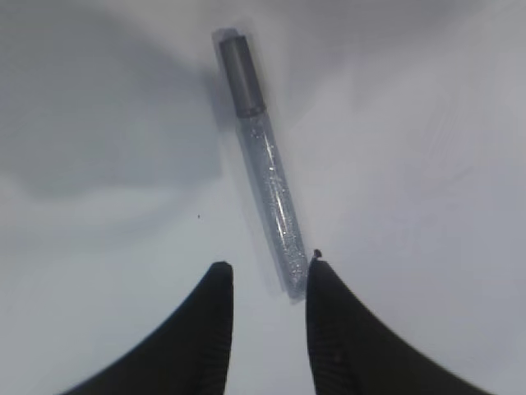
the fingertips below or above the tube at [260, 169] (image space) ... below
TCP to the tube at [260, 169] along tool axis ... 3 in
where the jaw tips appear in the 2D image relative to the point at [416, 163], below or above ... below
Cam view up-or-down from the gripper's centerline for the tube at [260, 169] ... up
